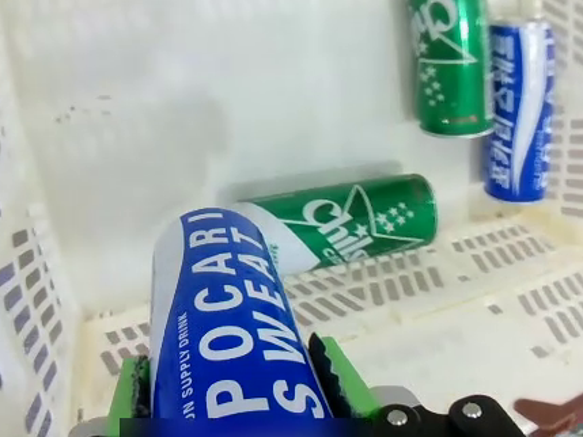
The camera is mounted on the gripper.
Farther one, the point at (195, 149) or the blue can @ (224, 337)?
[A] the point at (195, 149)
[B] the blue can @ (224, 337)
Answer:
[A]
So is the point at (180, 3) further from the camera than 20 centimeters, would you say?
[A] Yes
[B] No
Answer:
[A]
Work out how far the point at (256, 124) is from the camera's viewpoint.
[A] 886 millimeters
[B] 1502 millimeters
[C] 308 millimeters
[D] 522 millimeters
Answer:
[C]
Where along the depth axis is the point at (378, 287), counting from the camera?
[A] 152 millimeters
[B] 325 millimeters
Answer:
[B]
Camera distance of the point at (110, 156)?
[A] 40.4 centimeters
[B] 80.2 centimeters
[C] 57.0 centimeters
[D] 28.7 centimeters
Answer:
[D]
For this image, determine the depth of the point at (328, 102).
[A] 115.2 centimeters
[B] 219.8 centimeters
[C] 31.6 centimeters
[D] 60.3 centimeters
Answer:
[C]
